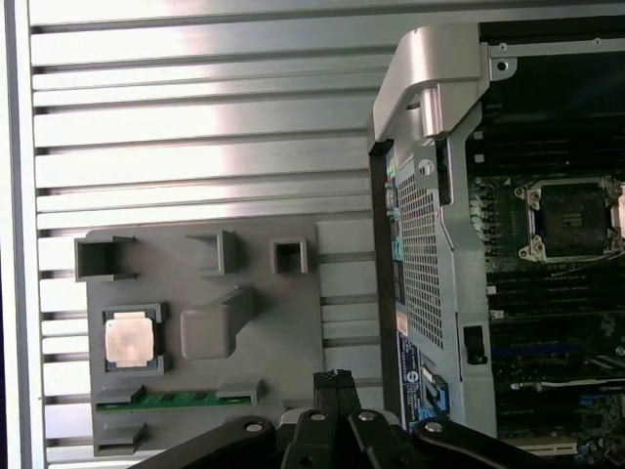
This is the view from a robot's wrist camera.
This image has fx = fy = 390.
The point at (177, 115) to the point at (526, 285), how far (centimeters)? 36.2
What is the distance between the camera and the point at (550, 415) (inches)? 13.4
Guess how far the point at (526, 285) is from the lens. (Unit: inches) 13.6
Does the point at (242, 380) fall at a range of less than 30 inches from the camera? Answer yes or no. yes
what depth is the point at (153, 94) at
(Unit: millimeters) 373
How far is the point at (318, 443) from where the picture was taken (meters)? 0.096
